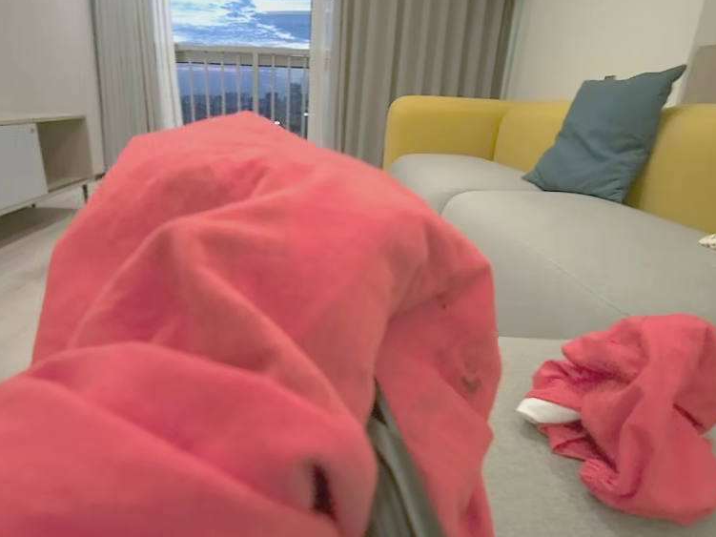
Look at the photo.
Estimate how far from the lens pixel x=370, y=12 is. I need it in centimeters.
Around 353.0 centimeters.
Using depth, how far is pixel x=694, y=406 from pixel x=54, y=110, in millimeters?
Around 3264 millimeters.
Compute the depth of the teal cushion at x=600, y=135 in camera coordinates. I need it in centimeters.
Around 166.3 centimeters.
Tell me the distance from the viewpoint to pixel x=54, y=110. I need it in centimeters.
Around 267.5 centimeters.
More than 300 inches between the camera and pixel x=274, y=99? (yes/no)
No.
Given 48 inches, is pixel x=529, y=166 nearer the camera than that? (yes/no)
No.
